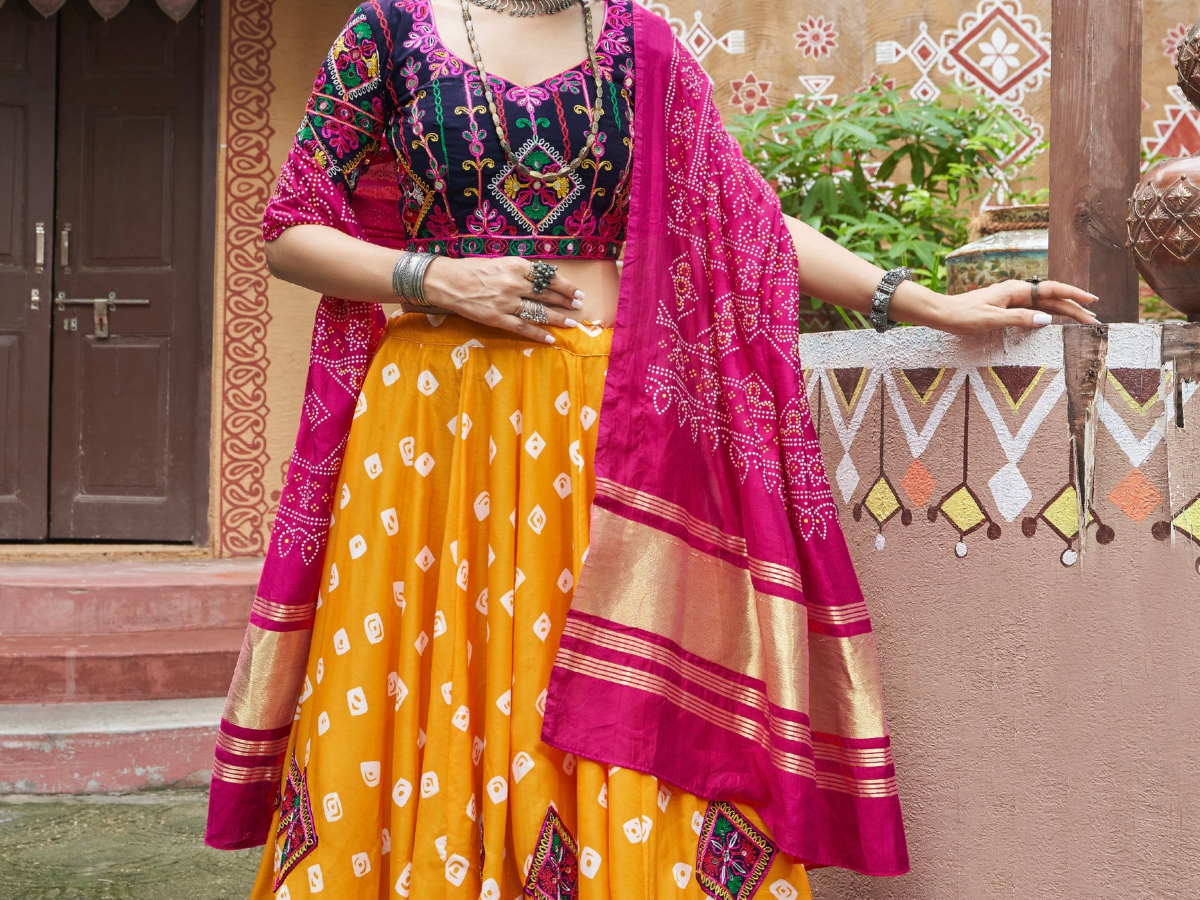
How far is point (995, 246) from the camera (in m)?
3.369
